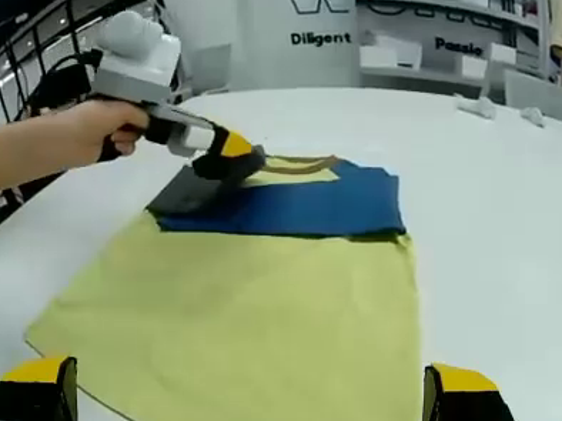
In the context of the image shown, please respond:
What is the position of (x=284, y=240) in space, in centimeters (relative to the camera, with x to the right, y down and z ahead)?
(0.4, 3.2, 32.5)

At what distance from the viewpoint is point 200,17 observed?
83.94 inches

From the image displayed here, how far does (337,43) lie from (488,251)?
2.57 metres

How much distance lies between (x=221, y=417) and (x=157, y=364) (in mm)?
72

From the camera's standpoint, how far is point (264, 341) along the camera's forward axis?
221mm

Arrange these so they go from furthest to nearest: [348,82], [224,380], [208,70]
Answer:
1. [348,82]
2. [208,70]
3. [224,380]

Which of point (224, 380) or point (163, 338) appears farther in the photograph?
point (163, 338)

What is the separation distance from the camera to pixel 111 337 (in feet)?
0.73

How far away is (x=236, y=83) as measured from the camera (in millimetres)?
2269

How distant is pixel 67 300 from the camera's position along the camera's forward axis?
0.26 metres

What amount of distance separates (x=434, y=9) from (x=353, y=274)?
9.074 feet

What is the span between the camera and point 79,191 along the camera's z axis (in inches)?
20.13

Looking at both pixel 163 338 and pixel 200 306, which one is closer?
pixel 163 338

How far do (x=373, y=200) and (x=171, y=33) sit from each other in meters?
2.64

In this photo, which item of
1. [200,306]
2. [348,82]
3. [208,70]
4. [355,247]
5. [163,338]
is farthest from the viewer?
[348,82]

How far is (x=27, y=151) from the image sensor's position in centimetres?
17.5

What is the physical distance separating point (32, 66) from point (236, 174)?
553.8cm

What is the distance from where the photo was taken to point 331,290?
261 mm

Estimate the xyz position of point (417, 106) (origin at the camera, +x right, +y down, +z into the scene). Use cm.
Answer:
(40.8, -30.8, 79.3)

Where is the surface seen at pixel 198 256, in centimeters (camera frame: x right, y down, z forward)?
(-8.8, 4.9, 31.5)

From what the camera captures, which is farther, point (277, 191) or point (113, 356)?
point (277, 191)

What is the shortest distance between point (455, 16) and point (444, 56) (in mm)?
417

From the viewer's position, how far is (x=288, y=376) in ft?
0.64
